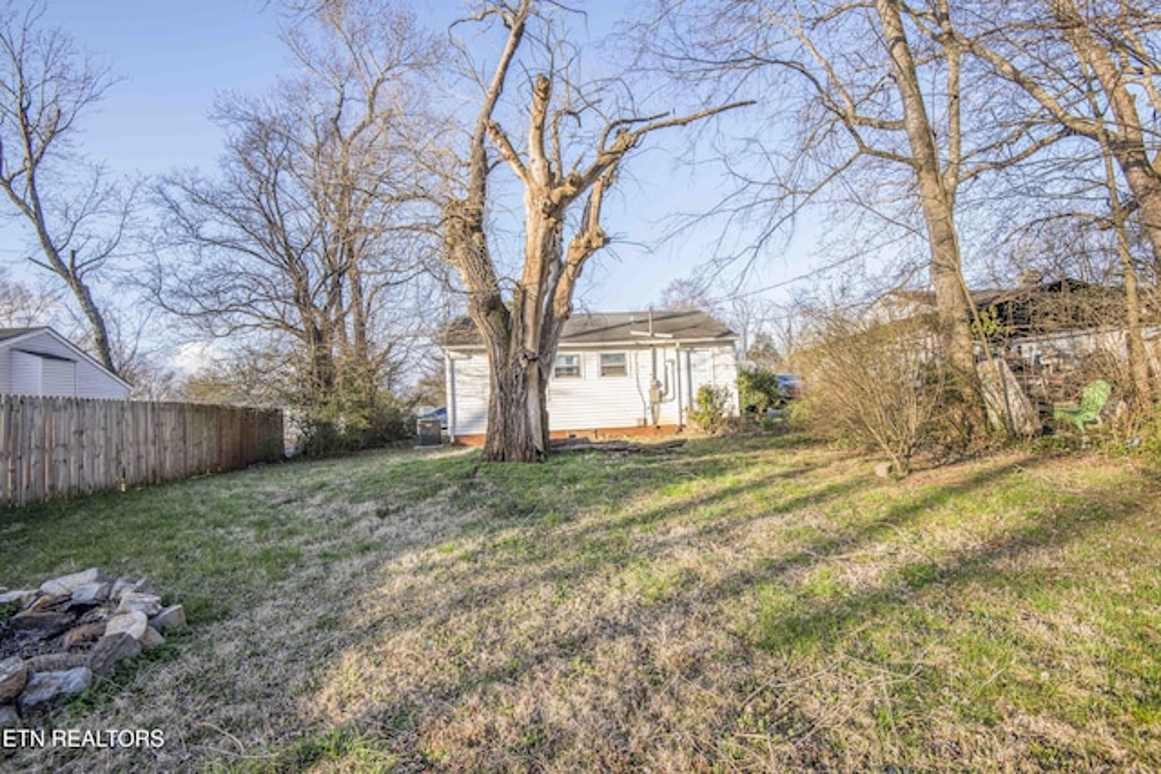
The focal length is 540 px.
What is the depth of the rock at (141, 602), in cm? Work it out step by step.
Edges: (118, 603), (162, 606)
Real span ~ 23.8 cm
Span in the image = sqrt((162 - 118)**2 + (606 - 603)**2) = 44 px
Depth = focal length * real span / span in the image = 540 * 23.8 / 44 = 292.1 cm
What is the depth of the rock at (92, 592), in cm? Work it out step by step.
Edges: (71, 594), (108, 594)
Real span ~ 21.9 cm
Span in the image = 108 - 71 = 37 px
Depth = focal length * real span / span in the image = 540 * 21.9 / 37 = 319.6 cm
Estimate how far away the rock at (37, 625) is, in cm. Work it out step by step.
Edges: (7, 623), (74, 622)
Real span ~ 35.7 cm
Span in the image = sqrt((74 - 7)**2 + (623 - 622)**2) = 67 px
Depth = focal length * real span / span in the image = 540 * 35.7 / 67 = 287.7 cm
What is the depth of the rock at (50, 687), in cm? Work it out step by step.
Edges: (17, 700), (91, 672)
Real span ~ 32.2 cm
Span in the image = sqrt((91 - 17)**2 + (700 - 672)**2) = 79 px
Depth = focal length * real span / span in the image = 540 * 32.2 / 79 = 220.1 cm
